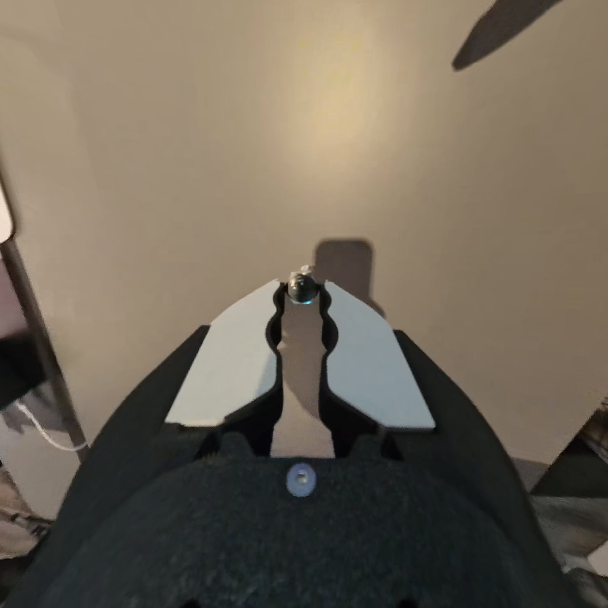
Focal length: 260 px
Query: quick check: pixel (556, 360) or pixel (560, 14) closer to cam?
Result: pixel (560, 14)
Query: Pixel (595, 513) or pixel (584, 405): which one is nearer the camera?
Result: pixel (584, 405)
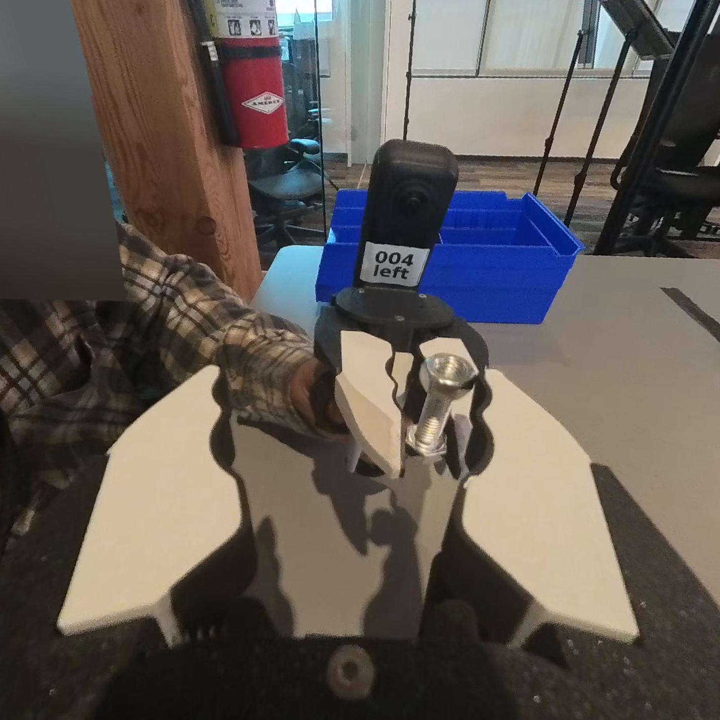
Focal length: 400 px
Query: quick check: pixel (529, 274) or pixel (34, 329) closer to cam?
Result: pixel (34, 329)
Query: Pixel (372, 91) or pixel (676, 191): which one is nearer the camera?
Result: pixel (676, 191)
